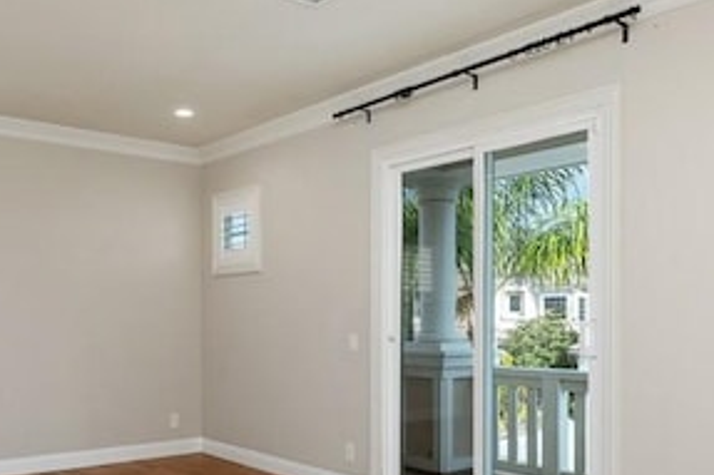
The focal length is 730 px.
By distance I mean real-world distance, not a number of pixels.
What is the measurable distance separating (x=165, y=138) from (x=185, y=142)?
0.23 metres

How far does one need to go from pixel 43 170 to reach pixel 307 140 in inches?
81.4

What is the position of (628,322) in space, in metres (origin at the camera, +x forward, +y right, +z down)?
(3.57, 1.26, 0.42)

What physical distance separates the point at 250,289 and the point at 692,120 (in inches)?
137

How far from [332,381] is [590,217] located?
215 centimetres

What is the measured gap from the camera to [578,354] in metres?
3.86

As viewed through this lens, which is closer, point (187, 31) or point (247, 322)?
point (187, 31)

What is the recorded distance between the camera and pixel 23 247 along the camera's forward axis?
17.5 ft

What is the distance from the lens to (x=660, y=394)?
341cm

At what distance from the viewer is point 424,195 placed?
4.77 meters

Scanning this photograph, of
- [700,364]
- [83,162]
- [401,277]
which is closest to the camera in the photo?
[700,364]

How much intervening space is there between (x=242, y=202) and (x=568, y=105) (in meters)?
2.93

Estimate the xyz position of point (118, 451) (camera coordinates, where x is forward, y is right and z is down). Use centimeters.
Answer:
(567, -198, 177)

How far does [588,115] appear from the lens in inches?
150

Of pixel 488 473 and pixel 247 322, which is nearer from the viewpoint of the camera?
pixel 488 473

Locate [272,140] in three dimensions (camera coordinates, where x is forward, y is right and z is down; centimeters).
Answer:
(575, -68, -73)

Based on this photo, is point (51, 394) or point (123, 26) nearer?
point (123, 26)

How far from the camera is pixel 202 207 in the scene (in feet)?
21.2

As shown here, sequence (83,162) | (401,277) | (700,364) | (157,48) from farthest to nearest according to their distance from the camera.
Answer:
(83,162)
(401,277)
(157,48)
(700,364)

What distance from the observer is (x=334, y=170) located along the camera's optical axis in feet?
17.1

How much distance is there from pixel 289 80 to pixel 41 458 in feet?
11.1

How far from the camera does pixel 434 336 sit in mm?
4670

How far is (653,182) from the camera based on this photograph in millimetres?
3545
